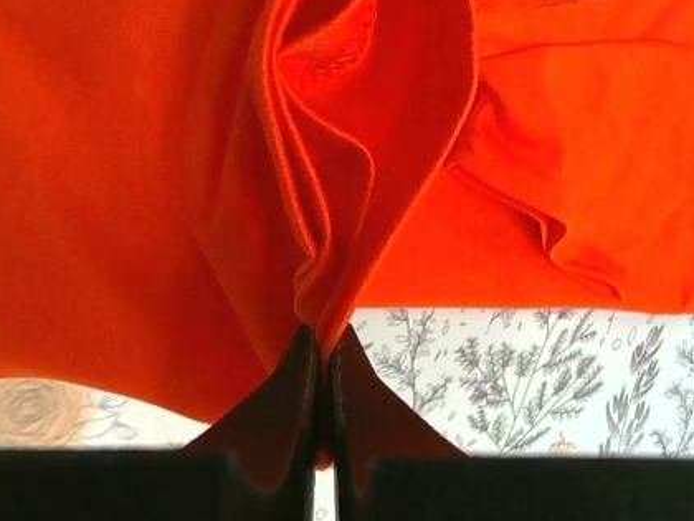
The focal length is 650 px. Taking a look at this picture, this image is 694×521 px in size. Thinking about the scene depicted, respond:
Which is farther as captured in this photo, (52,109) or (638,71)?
(638,71)

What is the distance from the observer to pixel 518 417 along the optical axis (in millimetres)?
360

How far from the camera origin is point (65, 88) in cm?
15.9

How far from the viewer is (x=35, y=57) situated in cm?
15.9

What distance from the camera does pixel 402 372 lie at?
12.67 inches

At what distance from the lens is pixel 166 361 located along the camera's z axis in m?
0.164

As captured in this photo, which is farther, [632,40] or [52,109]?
[632,40]

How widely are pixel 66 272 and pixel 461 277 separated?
7.54 inches

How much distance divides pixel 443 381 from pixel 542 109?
5.54 inches

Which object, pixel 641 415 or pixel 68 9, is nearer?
pixel 68 9

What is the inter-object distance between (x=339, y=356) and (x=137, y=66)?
0.089m

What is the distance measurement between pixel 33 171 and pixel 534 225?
0.743 feet

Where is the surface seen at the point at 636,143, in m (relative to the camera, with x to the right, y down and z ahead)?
(0.139, -0.057, 0.313)

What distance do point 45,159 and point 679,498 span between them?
6.44 inches

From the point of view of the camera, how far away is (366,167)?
129 millimetres

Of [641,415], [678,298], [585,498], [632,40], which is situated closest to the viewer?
[585,498]

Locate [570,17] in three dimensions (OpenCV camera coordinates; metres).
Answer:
(0.096, -0.104, 0.276)

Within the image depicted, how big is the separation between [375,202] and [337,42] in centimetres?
3.5

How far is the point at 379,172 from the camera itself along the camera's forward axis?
13.1 cm

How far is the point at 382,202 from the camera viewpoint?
0.420 feet

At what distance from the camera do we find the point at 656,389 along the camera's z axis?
15.67 inches

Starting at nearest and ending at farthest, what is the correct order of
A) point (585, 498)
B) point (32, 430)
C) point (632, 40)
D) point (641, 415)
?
1. point (585, 498)
2. point (32, 430)
3. point (632, 40)
4. point (641, 415)

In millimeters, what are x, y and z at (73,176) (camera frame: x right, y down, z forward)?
(-69, -21, 162)
